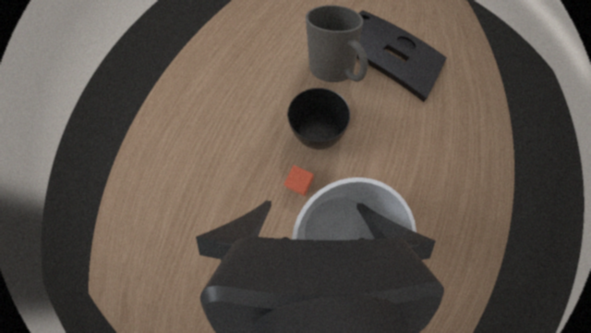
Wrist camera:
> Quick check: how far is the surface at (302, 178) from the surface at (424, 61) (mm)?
307 millimeters.
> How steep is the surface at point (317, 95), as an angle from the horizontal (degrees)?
85 deg.
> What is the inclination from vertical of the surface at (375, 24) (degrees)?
90 deg.
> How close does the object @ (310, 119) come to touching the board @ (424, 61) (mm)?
123 millimeters.
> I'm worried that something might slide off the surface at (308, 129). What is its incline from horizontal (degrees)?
0 deg.
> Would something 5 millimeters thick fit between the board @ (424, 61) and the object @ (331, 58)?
Yes.
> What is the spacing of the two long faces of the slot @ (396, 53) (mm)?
22 millimeters.
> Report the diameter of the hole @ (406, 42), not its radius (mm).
40 millimeters.
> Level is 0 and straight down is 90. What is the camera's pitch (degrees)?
73 deg.
